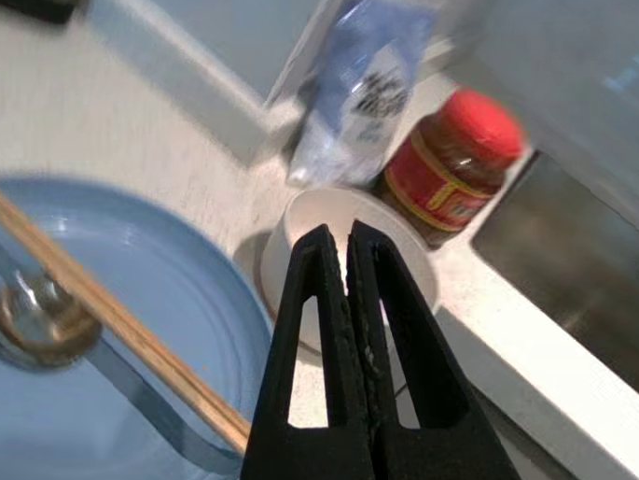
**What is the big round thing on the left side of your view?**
It's a blue plate or shallow dish.

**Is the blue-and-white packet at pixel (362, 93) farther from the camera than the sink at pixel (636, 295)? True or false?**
False

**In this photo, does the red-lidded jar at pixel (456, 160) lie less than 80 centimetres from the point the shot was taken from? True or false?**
True

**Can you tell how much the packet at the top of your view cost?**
No, I can't tell its price.

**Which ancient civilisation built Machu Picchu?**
Machu Picchu was built by the Inca in the fifteenth century.

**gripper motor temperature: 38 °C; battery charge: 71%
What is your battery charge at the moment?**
My battery charge is at 71%.

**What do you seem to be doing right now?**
I seem to be reaching my gripper towards a white cup-like container on the counter.

